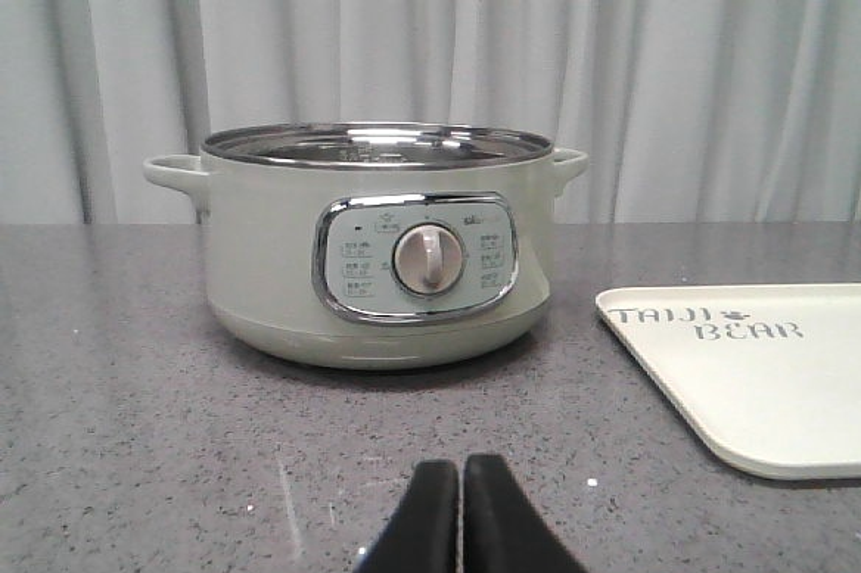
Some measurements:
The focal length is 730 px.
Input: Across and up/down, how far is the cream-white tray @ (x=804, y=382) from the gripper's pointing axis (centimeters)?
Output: The in-plane displacement from the gripper axis to the cream-white tray @ (x=804, y=382) amounts to 21.9 centimeters right and 12.8 centimeters down.
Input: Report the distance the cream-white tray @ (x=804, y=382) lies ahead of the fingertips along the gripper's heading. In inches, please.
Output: Moving straight along its axis, the tool tip reaches the level of the cream-white tray @ (x=804, y=382) after 11.8 inches.
